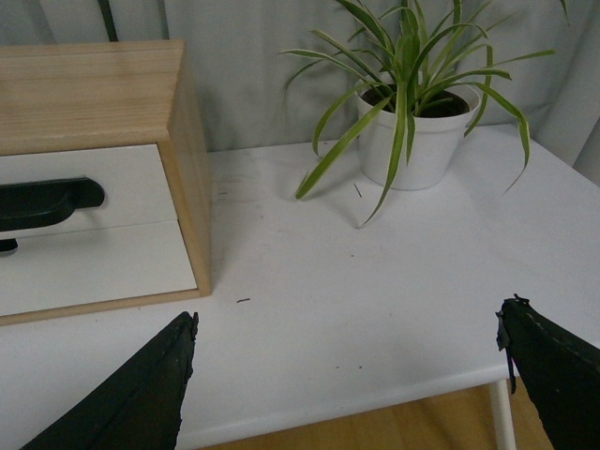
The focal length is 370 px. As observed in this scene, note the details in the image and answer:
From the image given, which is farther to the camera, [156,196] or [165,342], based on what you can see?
[156,196]

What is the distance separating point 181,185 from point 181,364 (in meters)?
0.262

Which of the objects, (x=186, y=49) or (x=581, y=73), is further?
(x=581, y=73)

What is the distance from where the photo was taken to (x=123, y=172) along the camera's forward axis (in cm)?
31.1

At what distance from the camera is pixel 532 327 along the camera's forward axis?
0.086 m

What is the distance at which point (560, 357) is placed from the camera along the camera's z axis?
7.8 centimetres

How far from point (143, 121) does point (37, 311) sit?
255 mm

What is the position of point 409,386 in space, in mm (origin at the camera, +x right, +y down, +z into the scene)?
(105, 152, 360)

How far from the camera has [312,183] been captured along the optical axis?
53.6 cm

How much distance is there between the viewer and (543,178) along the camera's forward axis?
623 mm

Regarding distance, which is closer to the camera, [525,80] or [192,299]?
[192,299]

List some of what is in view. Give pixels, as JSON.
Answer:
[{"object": "potted plant", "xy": [417, 141]}]

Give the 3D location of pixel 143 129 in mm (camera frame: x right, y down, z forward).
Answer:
(-125, -80, 297)

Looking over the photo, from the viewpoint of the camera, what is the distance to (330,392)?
0.356 m

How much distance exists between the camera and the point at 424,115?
1.891 feet

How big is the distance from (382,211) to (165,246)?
1.043 ft

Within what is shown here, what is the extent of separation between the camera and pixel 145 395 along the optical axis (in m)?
0.074

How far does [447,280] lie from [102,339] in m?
0.401
